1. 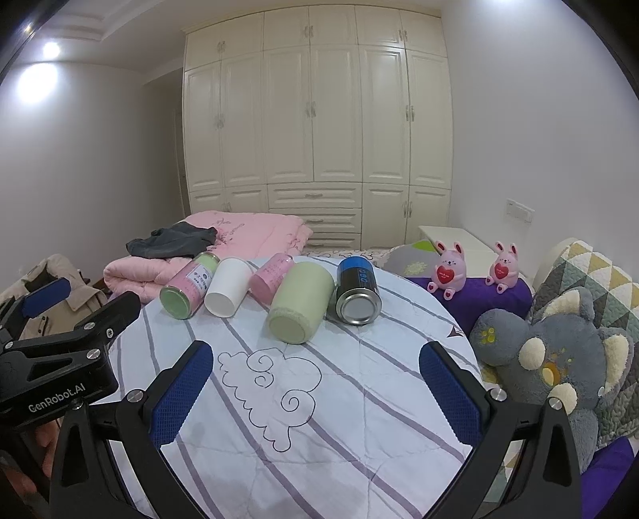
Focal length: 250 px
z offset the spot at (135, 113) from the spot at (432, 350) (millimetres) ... 1829
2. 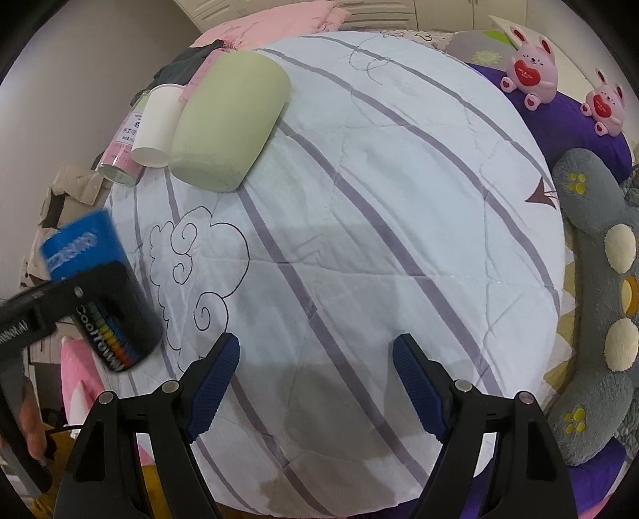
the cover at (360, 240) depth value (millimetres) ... 137
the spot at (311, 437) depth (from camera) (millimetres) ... 118
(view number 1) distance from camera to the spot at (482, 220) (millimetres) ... 1385
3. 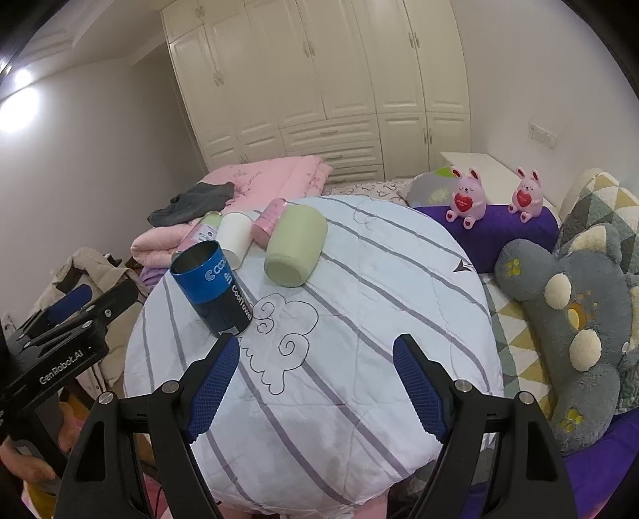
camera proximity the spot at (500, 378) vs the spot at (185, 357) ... spot at (500, 378)
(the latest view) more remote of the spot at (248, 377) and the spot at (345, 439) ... spot at (248, 377)
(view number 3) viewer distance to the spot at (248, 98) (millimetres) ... 1590
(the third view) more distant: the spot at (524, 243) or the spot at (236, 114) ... spot at (236, 114)
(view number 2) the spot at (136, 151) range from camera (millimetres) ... 188
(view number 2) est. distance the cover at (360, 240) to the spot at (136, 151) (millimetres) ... 249
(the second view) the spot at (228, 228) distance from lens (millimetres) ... 170
